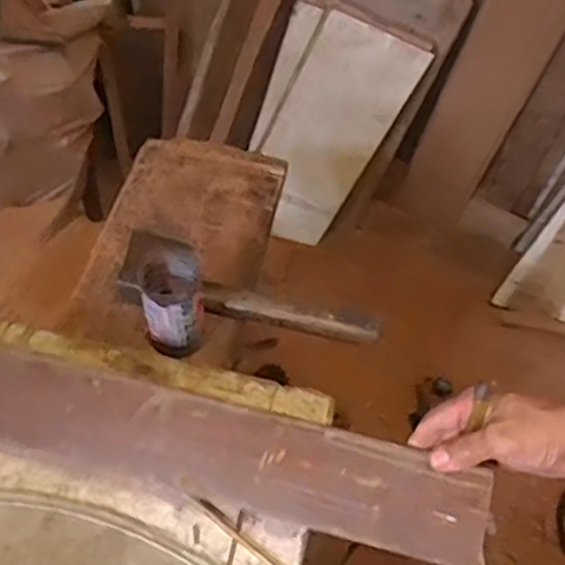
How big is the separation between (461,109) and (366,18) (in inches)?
15.46

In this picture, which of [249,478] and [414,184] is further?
[414,184]

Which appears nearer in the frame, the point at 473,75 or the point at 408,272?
the point at 473,75

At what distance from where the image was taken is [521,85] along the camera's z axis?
5.378 feet

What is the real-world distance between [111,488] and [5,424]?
0.115 meters

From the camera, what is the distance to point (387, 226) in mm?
1845

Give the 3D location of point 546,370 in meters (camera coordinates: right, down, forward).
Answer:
(0.664, 0.222, 1.761)

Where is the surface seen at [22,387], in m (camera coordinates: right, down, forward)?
(-0.233, 0.094, 0.638)

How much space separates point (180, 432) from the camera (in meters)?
0.618

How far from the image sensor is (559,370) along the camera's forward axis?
1759 millimetres

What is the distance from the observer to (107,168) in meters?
1.575

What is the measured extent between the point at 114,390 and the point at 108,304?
0.649 feet

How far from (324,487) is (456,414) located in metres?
0.129

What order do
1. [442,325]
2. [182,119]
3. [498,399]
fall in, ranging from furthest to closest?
1. [442,325]
2. [182,119]
3. [498,399]

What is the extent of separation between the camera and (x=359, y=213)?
5.878ft

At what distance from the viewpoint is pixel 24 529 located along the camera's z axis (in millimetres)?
644

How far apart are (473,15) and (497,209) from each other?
1.924 feet

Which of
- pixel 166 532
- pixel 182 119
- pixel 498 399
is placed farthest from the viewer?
pixel 182 119

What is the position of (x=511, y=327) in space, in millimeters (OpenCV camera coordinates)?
(587, 115, 1796)

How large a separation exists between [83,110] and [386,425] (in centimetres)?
93.1

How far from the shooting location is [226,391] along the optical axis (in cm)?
73.1

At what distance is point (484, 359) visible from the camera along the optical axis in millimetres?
1779
